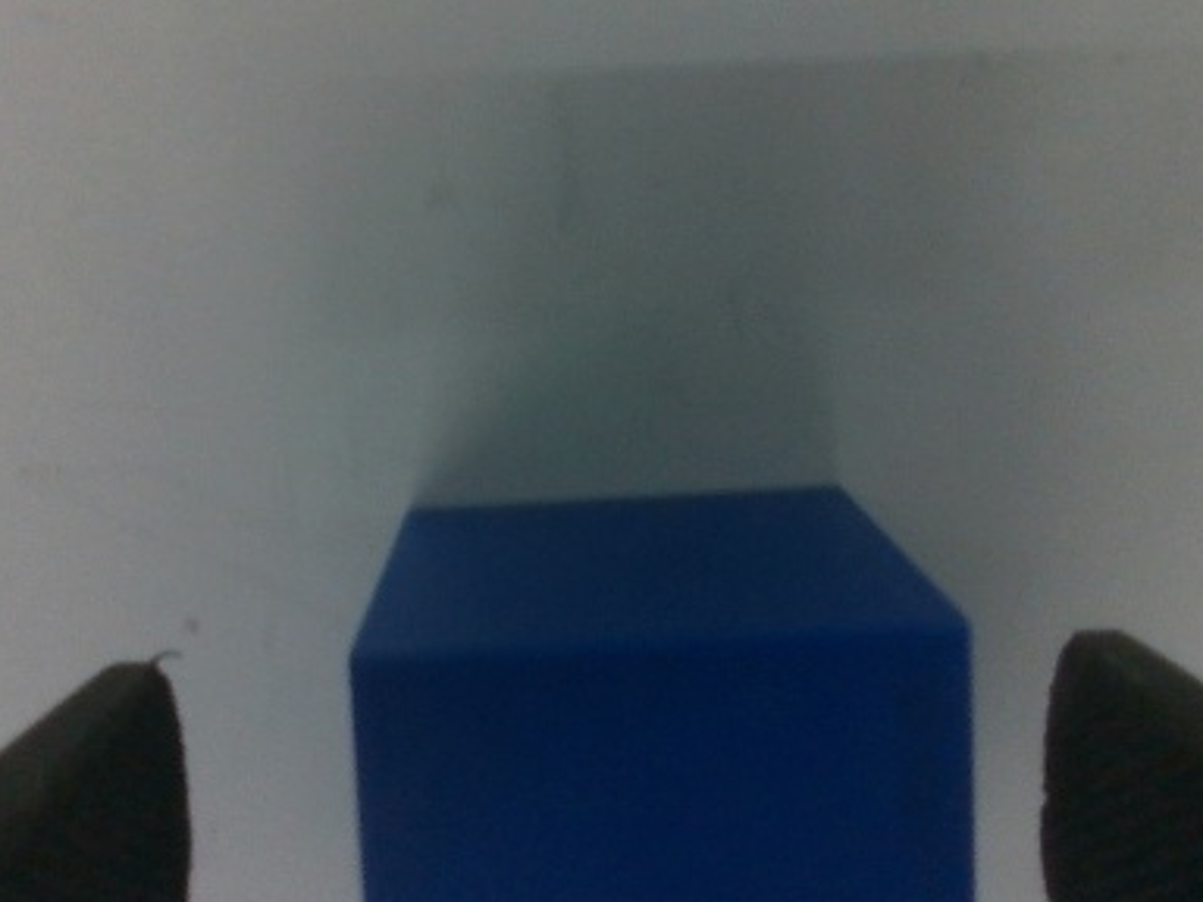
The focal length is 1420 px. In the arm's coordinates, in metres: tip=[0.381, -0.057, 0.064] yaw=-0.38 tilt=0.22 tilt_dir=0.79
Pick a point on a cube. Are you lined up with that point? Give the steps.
Cube: pixel (659, 721)
Going straight down, the gripper lands at: (613, 761)
Offset right in the picture ≈ 0.004 m
Offset up in the picture ≈ 0.005 m
Picture right, in the arm's axes = (cos(yaw), sin(yaw)) = (cos(-0.38), sin(-0.38)) = (0.929, -0.371)
Picture up, in the arm's axes = (-sin(yaw), cos(yaw)) = (0.371, 0.929)
Move = offset right × picture right + offset up × picture up = 0.004 × (0.929, -0.371) + 0.005 × (0.371, 0.929) = (0.006, 0.003) m
New position = tip + move = (0.381, -0.057) + (0.006, 0.003) = (0.387, -0.054) m
Length of the move = √(0.006² + 0.003²) = 0.007 m
Lined up (within 0.02 m)? 0.007 < 0.02, so yes
